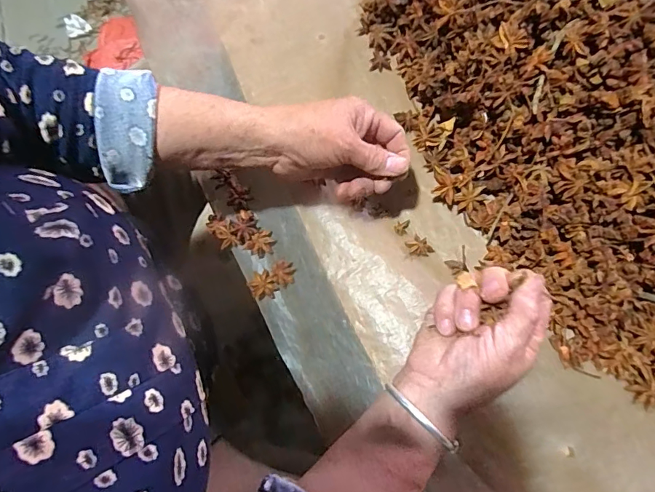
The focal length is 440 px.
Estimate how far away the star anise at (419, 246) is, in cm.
40.4
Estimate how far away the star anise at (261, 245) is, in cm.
43.6
